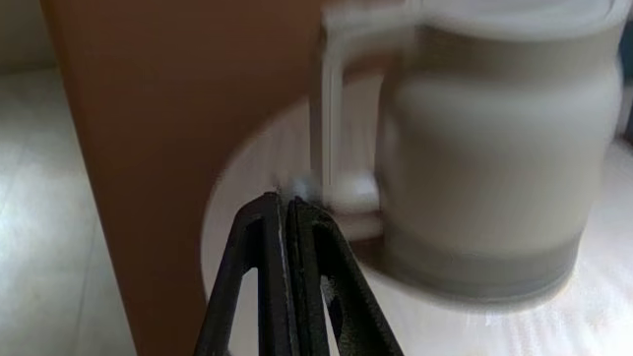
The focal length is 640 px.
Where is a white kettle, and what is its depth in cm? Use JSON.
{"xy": [503, 25], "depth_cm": 32.2}
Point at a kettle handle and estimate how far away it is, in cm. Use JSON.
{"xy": [367, 25], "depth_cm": 34.8}
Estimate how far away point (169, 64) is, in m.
0.69
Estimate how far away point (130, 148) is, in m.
0.73
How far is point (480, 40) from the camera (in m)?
0.32
